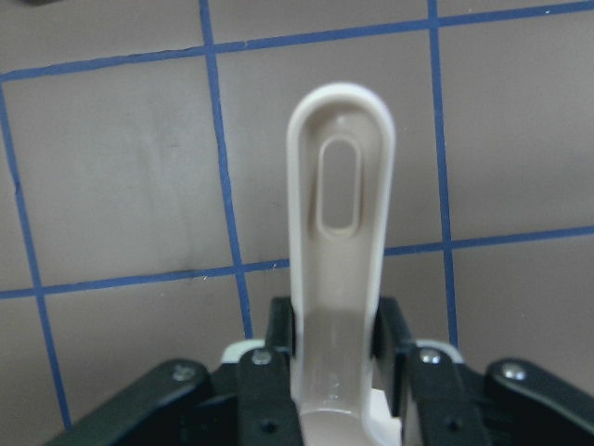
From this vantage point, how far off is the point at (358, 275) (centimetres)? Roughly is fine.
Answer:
Around 14 cm.
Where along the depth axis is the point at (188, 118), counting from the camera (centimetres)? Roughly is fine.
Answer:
It's roughly 46 cm from the lens.
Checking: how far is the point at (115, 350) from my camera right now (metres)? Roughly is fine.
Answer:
About 0.49 m from the camera.
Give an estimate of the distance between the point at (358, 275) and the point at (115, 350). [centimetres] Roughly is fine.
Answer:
Estimated: 44 cm.
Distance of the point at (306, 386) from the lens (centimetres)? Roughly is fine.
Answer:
16 cm from the camera.
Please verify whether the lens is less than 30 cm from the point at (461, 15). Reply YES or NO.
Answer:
NO
